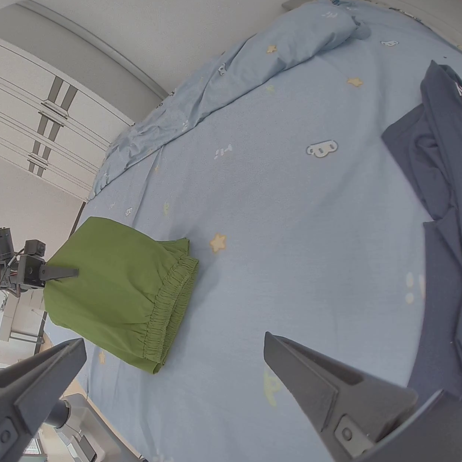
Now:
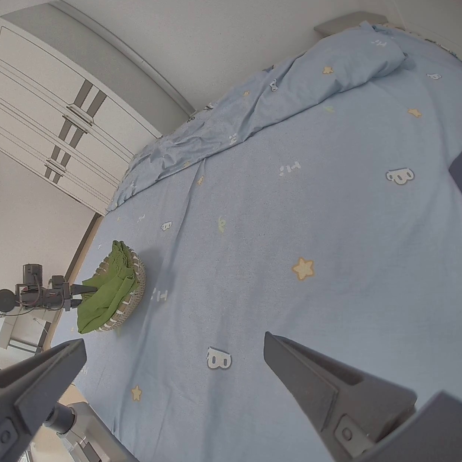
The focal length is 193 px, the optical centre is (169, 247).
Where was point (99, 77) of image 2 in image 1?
[69, 73]
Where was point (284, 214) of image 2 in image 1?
[211, 195]
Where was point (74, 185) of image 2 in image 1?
[58, 176]
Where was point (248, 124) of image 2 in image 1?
[198, 110]
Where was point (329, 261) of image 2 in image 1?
[239, 235]
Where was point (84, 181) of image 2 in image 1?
[66, 172]
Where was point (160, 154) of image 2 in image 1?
[128, 143]
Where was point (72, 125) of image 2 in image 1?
[49, 120]
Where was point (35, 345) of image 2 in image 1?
[36, 336]
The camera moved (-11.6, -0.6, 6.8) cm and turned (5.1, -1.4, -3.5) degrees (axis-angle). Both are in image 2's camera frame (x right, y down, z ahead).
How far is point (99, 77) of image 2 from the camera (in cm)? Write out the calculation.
Same point in image 1: (69, 73)
Lens distortion: too large to triangulate
Estimated depth ≈ 94.5 cm
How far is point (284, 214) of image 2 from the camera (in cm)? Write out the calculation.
Same point in image 1: (211, 195)
Lens distortion: too large to triangulate
Estimated depth ≈ 33.4 cm
